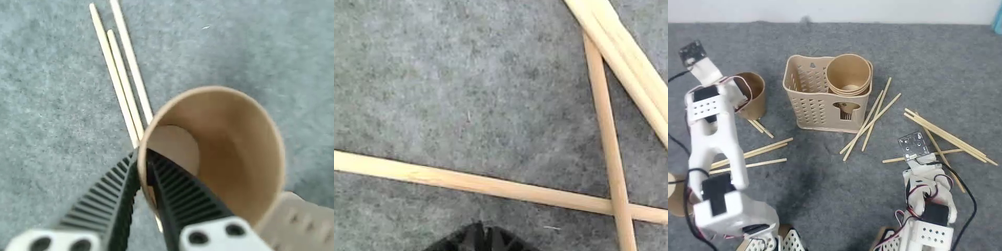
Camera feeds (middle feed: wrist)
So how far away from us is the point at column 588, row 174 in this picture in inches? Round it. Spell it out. seven inches
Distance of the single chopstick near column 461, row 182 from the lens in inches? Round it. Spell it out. six inches
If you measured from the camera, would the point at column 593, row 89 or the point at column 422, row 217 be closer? the point at column 422, row 217
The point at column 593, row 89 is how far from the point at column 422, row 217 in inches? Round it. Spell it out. three inches
